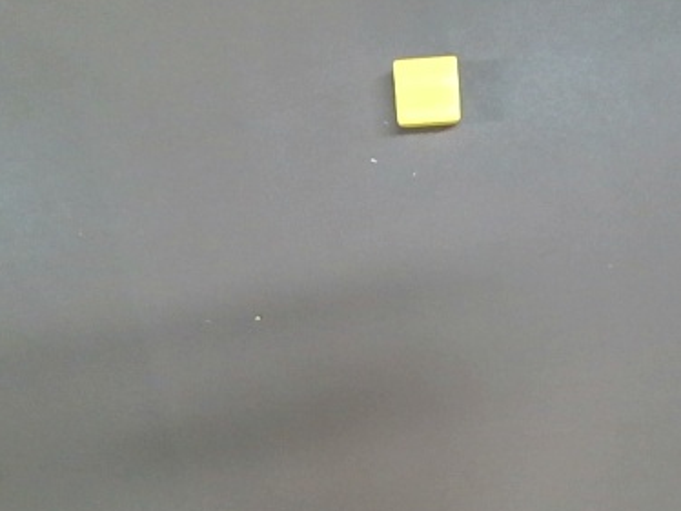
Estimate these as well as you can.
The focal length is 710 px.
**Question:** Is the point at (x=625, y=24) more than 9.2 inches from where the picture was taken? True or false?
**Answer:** true

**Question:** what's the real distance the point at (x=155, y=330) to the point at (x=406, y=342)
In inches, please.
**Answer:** approximately 9 inches

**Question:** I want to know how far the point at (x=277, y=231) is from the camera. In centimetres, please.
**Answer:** approximately 63 centimetres

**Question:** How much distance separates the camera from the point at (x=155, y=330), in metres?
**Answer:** approximately 0.66 metres

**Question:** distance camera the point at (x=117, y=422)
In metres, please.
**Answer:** approximately 0.68 metres

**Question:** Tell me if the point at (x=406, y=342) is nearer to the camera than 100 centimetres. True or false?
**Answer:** true

